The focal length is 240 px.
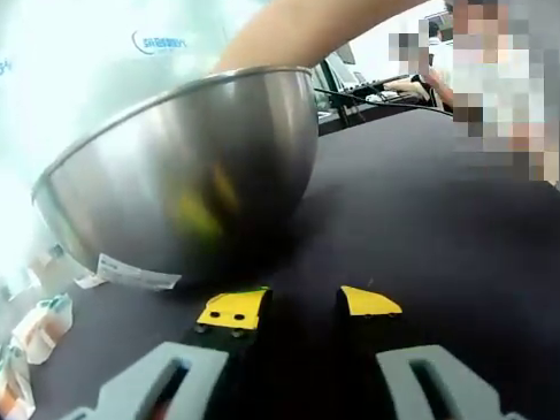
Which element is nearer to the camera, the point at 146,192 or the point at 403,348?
the point at 403,348

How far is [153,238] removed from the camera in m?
0.109

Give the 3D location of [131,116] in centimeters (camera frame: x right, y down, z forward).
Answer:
(-6.5, -3.9, 8.6)

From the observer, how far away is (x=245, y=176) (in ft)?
0.380

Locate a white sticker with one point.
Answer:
(138, 273)

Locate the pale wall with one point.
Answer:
[62,50]

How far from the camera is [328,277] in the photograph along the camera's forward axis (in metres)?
0.153

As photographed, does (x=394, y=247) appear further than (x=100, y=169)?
Yes

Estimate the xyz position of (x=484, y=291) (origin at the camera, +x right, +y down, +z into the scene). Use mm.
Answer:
(98, 42, 82)

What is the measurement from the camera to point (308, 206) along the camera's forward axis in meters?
0.277

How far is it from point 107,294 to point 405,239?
37.3 centimetres

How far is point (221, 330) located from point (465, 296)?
112 millimetres

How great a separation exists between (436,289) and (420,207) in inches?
3.72

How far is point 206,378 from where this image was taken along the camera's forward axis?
2.21 inches

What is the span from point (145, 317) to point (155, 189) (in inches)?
6.16

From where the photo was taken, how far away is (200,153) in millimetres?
103

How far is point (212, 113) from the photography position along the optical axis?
9.8 centimetres

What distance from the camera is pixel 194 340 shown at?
75 mm

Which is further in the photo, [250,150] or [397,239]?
[397,239]
